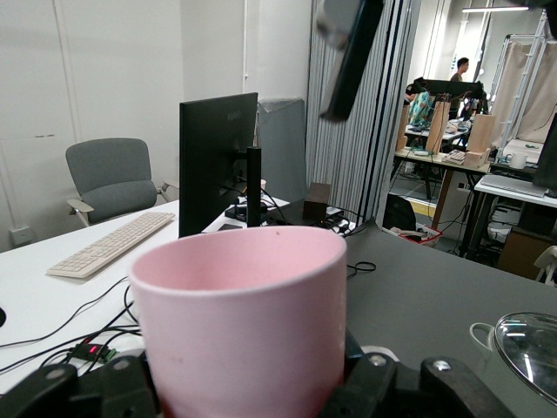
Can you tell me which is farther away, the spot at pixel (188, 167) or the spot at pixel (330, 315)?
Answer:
the spot at pixel (188, 167)
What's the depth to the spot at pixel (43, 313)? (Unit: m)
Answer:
0.750 m
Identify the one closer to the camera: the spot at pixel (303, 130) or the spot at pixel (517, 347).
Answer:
the spot at pixel (517, 347)
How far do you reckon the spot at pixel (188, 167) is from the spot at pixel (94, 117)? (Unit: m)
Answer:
1.750 m
